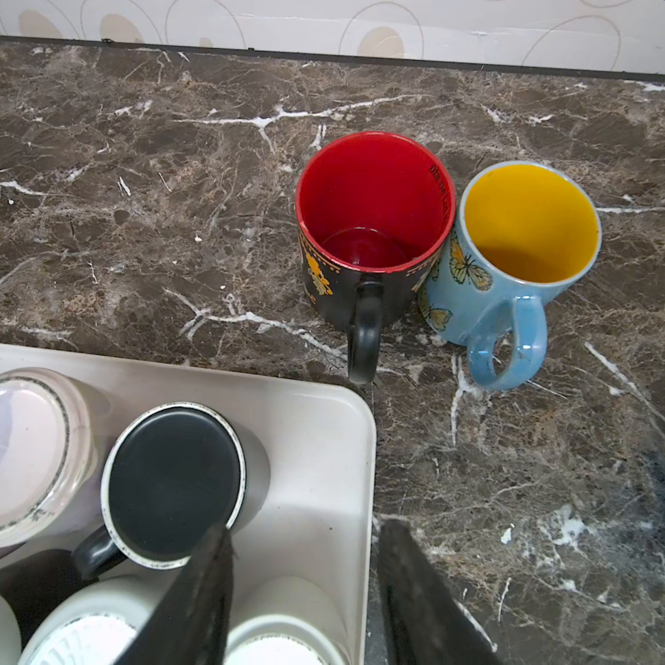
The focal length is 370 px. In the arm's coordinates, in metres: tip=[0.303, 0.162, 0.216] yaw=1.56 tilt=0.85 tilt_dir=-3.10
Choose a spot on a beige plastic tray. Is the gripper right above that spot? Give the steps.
Beige plastic tray: pixel (304, 536)
Going straight down, the gripper lands at: (317, 505)
Error right in the picture ≈ -0.010 m
Error up in the picture ≈ -0.021 m
Picture right, in the arm's axes = (cos(yaw), sin(yaw)) = (cos(1.56), sin(1.56)) = (0.011, 1.000)
Picture up, in the arm's axes = (-sin(yaw), cos(yaw)) = (-1.000, 0.011)
Move = error right · picture right + error up · picture up = -0.010 · (0.011, 1.000) + (-0.021) · (-1.000, 0.011) = (0.021, -0.010) m
Target = tip + move = (0.303, 0.162) + (0.021, -0.010) = (0.324, 0.152) m
Length of the move = √(0.021² + (-0.010)²) = 0.023 m
Lined up (within 0.02 m)? 0.023 ≥ 0.02, so no
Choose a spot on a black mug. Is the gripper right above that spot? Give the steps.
Black mug: pixel (186, 469)
Going straight down, the gripper lands at: (317, 505)
Error right in the picture ≈ -0.069 m
Error up in the picture ≈ 0.020 m
Picture right, in the arm's axes = (cos(yaw), sin(yaw)) = (cos(1.56), sin(1.56)) = (0.011, 1.000)
Picture up, in the arm's axes = (-sin(yaw), cos(yaw)) = (-1.000, 0.011)
Move = error right · picture right + error up · picture up = -0.069 · (0.011, 1.000) + 0.020 · (-1.000, 0.011) = (-0.021, -0.069) m
Target = tip + move = (0.303, 0.162) + (-0.021, -0.069) = (0.282, 0.093) m
Length of the move = √((-0.021)² + (-0.069)²) = 0.072 m
Lined up (within 0.02 m)? 0.072 ≥ 0.02, so no
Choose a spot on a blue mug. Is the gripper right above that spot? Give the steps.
Blue mug: pixel (522, 245)
Going straight down, the gripper lands at: (317, 505)
Error right in the picture ≈ 0.162 m
Error up in the picture ≈ 0.173 m
Picture right, in the arm's axes = (cos(yaw), sin(yaw)) = (cos(1.56), sin(1.56)) = (0.011, 1.000)
Picture up, in the arm's axes = (-sin(yaw), cos(yaw)) = (-1.000, 0.011)
Move = error right · picture right + error up · picture up = 0.162 · (0.011, 1.000) + 0.173 · (-1.000, 0.011) = (-0.171, 0.164) m
Target = tip + move = (0.303, 0.162) + (-0.171, 0.164) = (0.132, 0.326) m
Length of the move = √((-0.171)² + 0.164²) = 0.237 m
Lined up (within 0.02 m)? 0.237 ≥ 0.02, so no
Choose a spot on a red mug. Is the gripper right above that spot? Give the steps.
Red mug: pixel (374, 192)
Going straight down, the gripper lands at: (317, 505)
Error right in the picture ≈ 0.051 m
Error up in the picture ≈ 0.222 m
Picture right, in the arm's axes = (cos(yaw), sin(yaw)) = (cos(1.56), sin(1.56)) = (0.011, 1.000)
Picture up, in the arm's axes = (-sin(yaw), cos(yaw)) = (-1.000, 0.011)
Move = error right · picture right + error up · picture up = 0.051 · (0.011, 1.000) + 0.222 · (-1.000, 0.011) = (-0.221, 0.053) m
Target = tip + move = (0.303, 0.162) + (-0.221, 0.053) = (0.082, 0.215) m
Length of the move = √((-0.221)² + 0.053²) = 0.227 m
Lined up (within 0.02 m)? 0.227 ≥ 0.02, so no
